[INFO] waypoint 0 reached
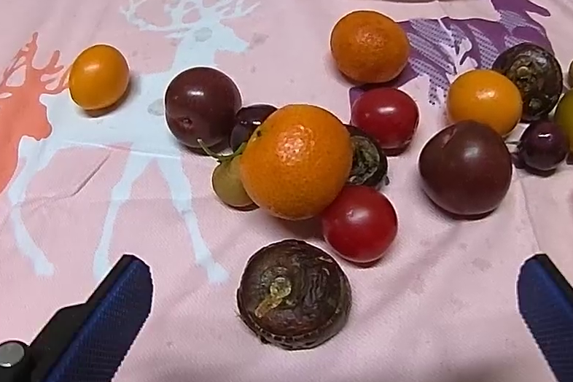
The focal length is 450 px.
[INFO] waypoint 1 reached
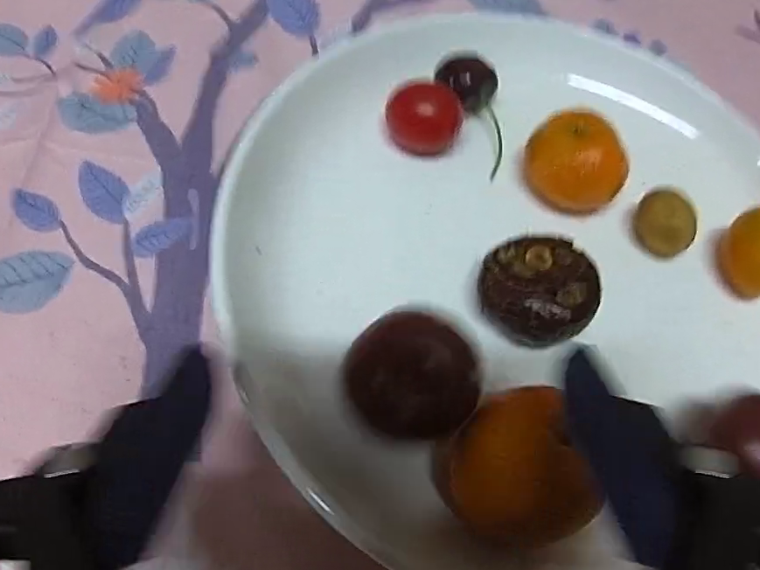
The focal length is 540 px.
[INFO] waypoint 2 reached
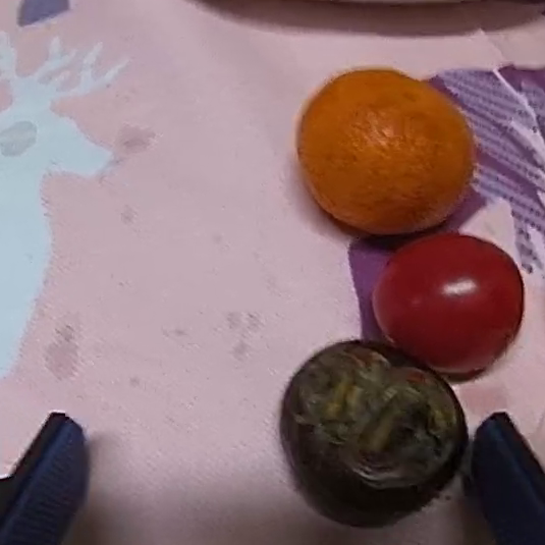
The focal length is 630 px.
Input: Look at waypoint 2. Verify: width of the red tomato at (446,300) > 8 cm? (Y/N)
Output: N
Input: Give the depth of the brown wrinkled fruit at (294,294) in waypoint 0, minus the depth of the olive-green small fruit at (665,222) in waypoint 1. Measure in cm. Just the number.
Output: -4.1
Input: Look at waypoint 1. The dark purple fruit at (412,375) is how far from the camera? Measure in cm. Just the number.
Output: 13.0
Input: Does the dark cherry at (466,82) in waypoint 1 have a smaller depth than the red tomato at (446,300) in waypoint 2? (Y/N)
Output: N
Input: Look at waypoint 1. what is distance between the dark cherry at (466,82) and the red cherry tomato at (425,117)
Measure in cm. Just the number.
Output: 3.2
